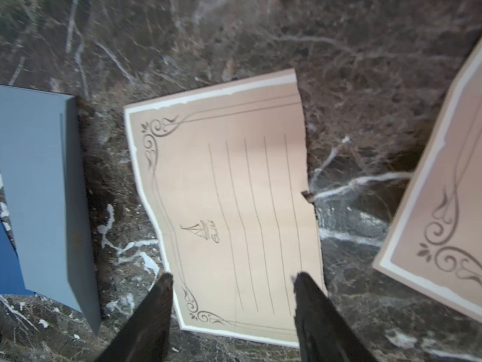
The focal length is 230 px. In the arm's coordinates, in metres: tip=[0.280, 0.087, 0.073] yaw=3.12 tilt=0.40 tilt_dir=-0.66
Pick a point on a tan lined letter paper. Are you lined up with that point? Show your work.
Tan lined letter paper: pixel (227, 204)
Where the gripper would land: (265, 214)
Offset right in the image ≈ -0.027 m
Offset up in the image ≈ 0.001 m
Image right, in the arm's axes = (cos(yaw), sin(yaw)) = (cos(3.12), sin(3.12)) = (-1.000, 0.022)
Image up, in the arm's axes = (-sin(yaw), cos(yaw)) = (-0.022, -1.000)
Move = offset right * image right + offset up * image up = -0.027 * (-1.000, 0.022) + 0.001 * (-0.022, -1.000) = (0.027, -0.002) m
Target = tip + move = (0.280, 0.087) + (0.027, -0.002) = (0.307, 0.085) m
Length of the move = sqrt(0.027^2 + (-0.002)^2) = 0.027 m
Lined up (within 0.02 m)? 0.027 >= 0.02, so no
